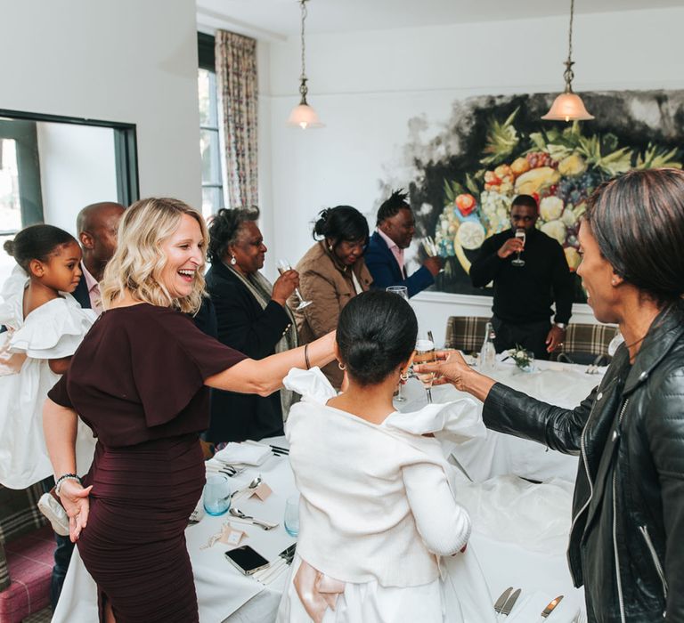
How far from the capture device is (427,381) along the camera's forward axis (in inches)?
78.8

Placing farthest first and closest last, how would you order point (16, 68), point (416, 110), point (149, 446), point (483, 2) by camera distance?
point (416, 110)
point (483, 2)
point (16, 68)
point (149, 446)

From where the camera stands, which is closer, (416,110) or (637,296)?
(637,296)

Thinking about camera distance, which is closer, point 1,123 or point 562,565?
point 562,565

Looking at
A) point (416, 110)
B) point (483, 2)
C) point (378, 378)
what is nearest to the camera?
point (378, 378)

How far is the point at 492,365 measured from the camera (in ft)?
12.3

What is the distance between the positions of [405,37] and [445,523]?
594 cm

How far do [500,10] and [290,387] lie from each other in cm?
498

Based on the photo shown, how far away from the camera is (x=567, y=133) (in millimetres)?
5832

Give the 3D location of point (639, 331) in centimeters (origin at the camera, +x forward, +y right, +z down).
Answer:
(125, 56, 4)

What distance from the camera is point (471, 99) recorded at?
6.18 m

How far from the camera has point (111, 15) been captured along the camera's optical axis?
3.70 metres

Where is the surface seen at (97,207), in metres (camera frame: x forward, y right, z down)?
(2.87, -1.05, -0.45)

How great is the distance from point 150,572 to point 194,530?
0.28 m

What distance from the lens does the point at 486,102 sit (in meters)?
6.12

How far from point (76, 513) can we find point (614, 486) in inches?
54.2

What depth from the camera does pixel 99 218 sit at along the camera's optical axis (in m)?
2.85

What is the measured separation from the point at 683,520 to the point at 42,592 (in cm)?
234

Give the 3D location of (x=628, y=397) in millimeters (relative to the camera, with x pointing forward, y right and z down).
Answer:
(1194, 514, 154)

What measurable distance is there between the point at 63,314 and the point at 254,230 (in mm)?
1137

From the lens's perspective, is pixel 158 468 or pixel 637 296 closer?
pixel 637 296

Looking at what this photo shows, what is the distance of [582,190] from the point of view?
588 cm

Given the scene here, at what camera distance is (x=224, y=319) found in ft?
10.2
